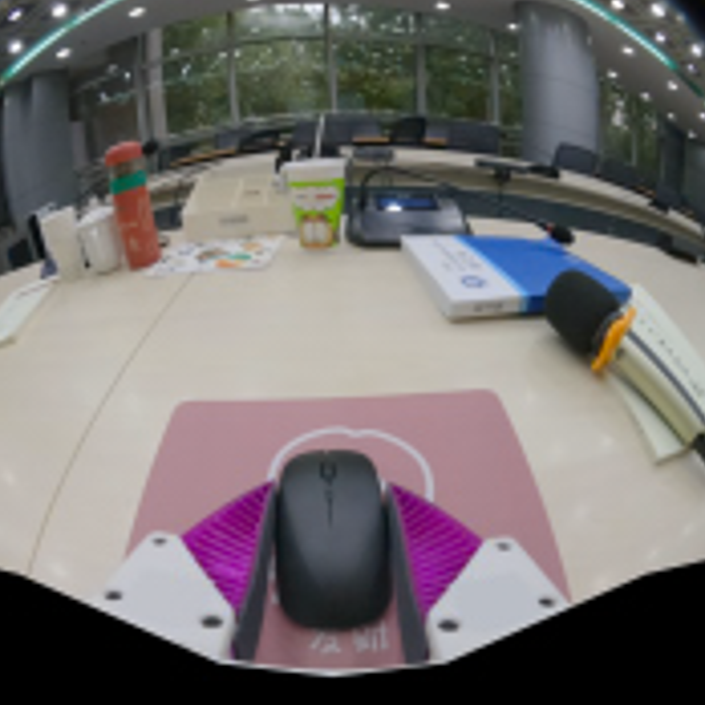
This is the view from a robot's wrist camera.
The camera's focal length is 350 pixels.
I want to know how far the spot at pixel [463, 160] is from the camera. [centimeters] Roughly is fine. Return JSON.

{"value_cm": 165}

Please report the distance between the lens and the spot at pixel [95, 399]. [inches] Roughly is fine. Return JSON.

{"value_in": 10}

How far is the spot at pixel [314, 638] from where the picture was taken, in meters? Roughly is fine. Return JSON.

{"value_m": 0.13}

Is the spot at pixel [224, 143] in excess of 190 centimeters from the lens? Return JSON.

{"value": true}

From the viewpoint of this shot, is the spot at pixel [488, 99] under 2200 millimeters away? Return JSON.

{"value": false}

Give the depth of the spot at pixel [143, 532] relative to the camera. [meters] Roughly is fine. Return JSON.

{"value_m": 0.17}

